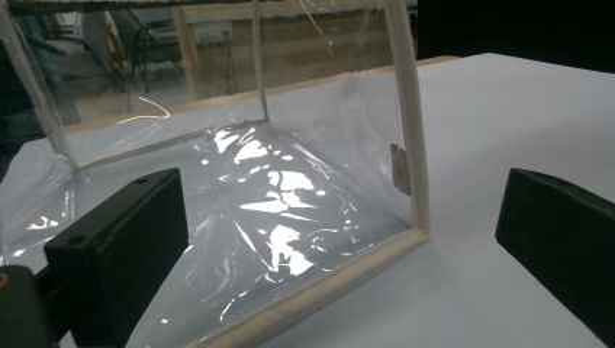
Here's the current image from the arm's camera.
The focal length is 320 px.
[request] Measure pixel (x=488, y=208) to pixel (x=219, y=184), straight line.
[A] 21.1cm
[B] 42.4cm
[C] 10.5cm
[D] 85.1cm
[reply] A
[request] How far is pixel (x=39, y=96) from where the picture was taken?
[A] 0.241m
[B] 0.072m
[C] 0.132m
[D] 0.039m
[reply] A
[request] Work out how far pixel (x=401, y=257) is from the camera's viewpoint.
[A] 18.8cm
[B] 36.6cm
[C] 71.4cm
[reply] A
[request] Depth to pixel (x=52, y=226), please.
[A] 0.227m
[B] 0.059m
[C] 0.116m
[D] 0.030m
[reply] A
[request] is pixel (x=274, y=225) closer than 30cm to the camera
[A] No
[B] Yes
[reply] B
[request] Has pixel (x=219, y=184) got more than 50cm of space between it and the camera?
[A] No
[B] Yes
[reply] A
